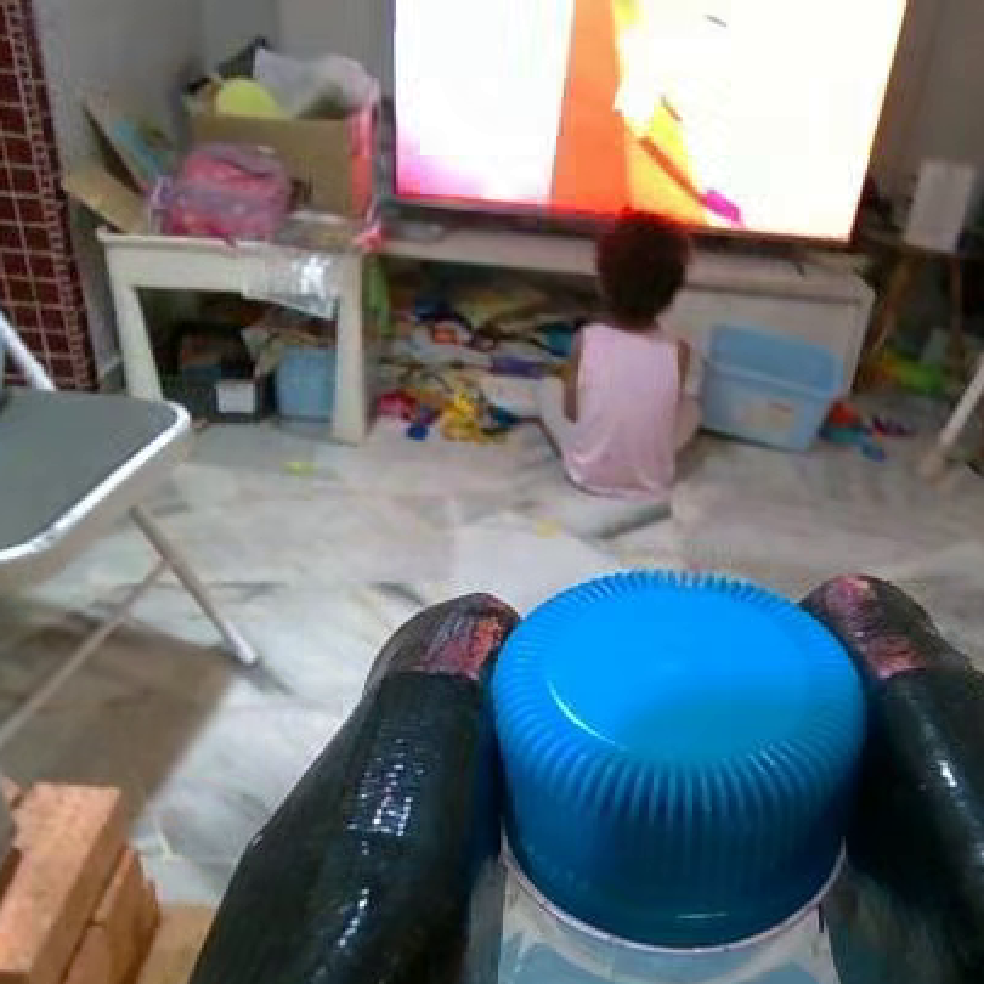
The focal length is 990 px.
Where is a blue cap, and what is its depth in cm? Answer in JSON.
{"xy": [676, 739], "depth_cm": 6.8}
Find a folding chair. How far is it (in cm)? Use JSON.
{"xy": [32, 474], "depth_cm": 102.4}
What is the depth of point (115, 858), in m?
0.95
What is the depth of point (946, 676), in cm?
7.4
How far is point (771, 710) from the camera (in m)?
0.07
